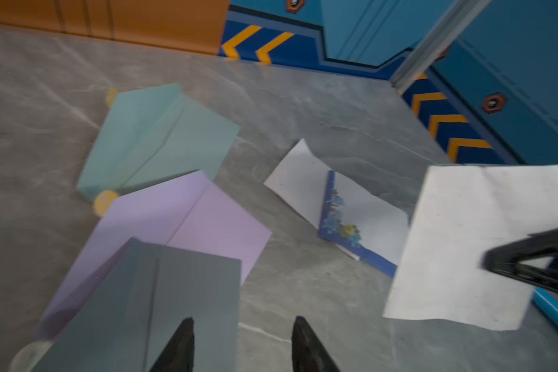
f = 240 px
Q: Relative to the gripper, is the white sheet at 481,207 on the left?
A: no
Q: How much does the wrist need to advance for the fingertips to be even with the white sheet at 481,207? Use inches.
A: approx. 2.5 in
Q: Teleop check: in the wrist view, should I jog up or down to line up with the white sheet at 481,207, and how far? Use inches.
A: 0.6 in up
